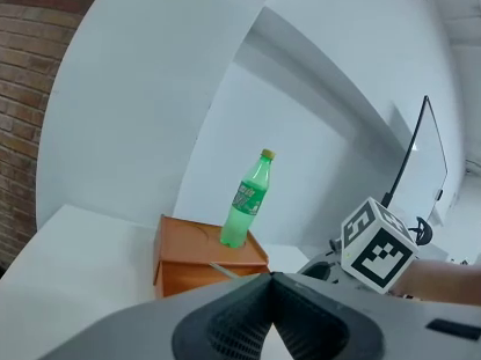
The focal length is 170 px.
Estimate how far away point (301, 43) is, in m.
0.51
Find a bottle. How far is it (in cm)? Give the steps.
Location: (248, 199)
Endpoints: (235, 192), (261, 203)
Apparent span = √((261 − 235)² + (203 − 192)²) = 28 px
True span ≈ 6.1 cm
Depth = focal length × true span / apparent span = 170 × 6.1 / 28 = 37.0 cm
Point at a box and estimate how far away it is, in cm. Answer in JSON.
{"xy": [198, 255], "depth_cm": 32.2}
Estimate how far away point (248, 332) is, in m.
0.08
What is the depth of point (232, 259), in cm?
35.7
